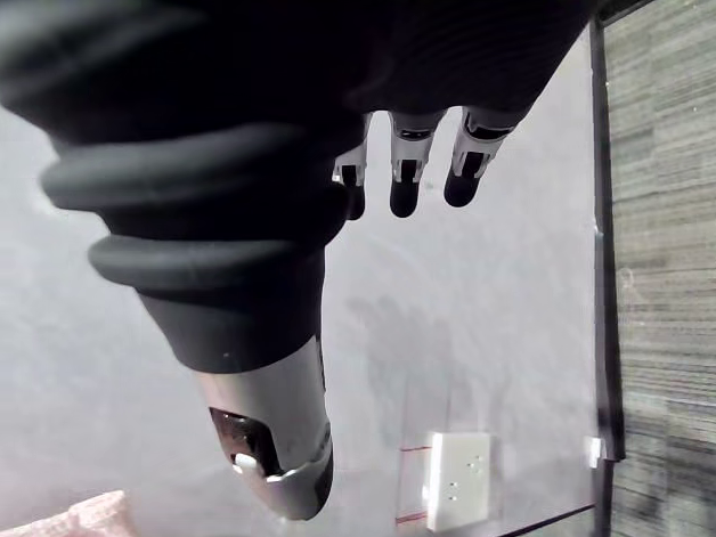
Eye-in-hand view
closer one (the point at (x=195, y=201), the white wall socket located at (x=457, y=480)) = point at (x=195, y=201)
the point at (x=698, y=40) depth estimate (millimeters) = 594
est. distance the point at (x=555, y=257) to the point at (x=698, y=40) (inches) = 18
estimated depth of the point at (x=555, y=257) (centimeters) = 55
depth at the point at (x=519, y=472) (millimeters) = 406
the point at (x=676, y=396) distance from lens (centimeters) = 50
